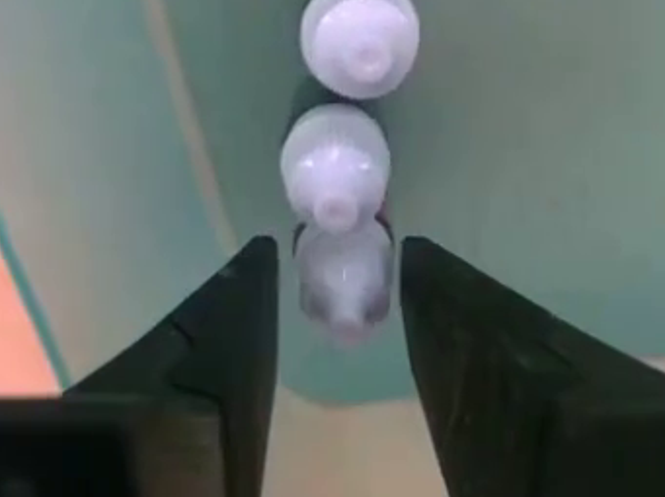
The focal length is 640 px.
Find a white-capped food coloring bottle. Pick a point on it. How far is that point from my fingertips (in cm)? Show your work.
Where the fingertips would meet: at (339, 282), depth: about 10.9 cm
White-capped food coloring bottle: at (340, 273), depth: about 10.5 cm
Forward = object depth - fingertip depth = 10.5 - 10.9 = -0.4 cm
Right of the fingertips: about 0.0 cm
Down from the fingertips: about -0.2 cm
Total distance = sqrt(forward^2 + right^2 + down^2) = sqrt((-0.4)^2 + 0.0^2 + (-0.2)^2) = 0.4 cm
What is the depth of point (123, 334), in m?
0.156
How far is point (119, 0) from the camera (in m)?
0.127
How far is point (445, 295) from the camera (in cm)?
8.3
